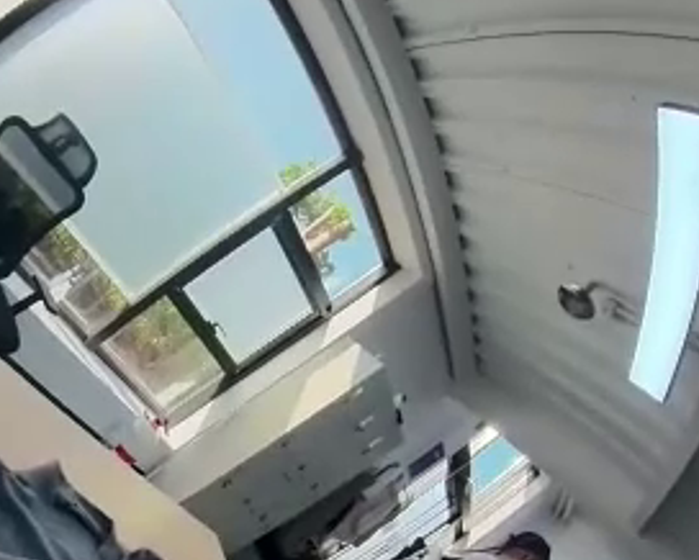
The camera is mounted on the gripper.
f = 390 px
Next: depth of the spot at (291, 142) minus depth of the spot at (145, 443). The spot at (291, 142) is 0.5 m farther back.
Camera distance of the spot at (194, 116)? Its depth is about 2.1 m.
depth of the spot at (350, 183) 2.8 m from the camera.
